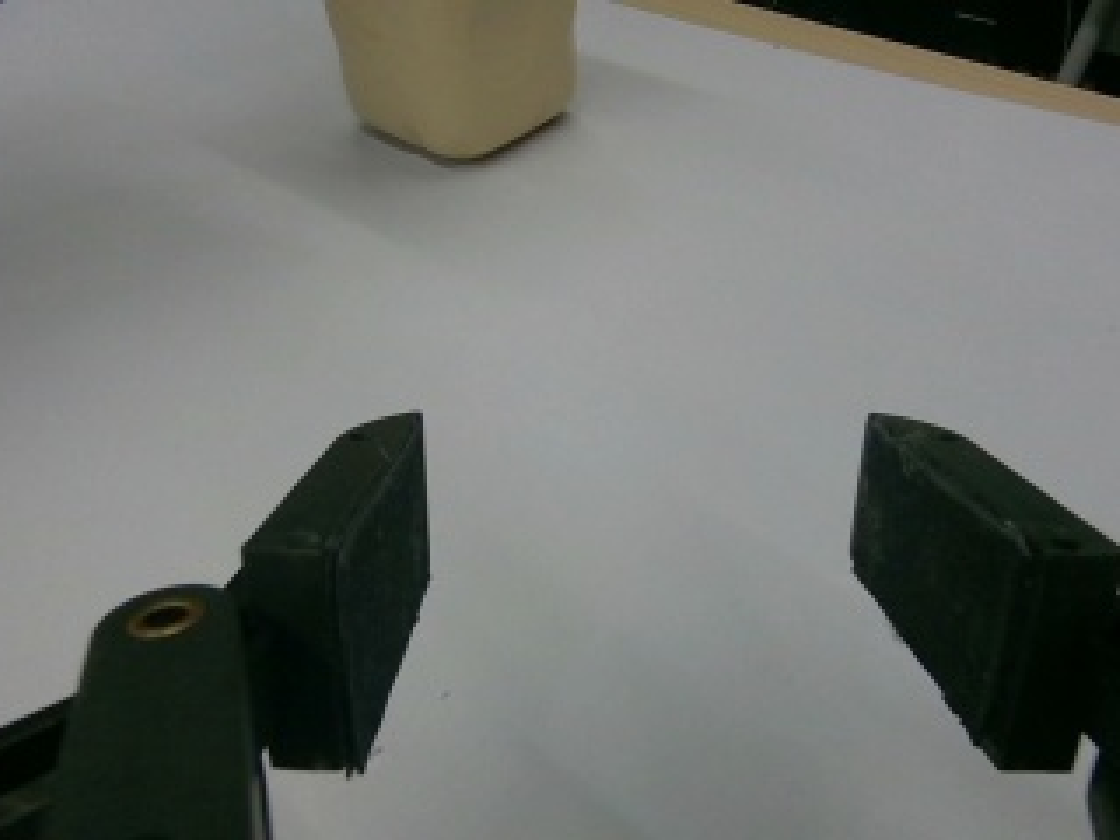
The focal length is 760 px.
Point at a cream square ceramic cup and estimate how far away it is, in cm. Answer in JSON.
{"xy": [460, 64], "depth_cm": 28.4}
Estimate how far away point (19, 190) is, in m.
0.314
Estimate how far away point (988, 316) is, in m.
0.244
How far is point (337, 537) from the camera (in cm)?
7.0
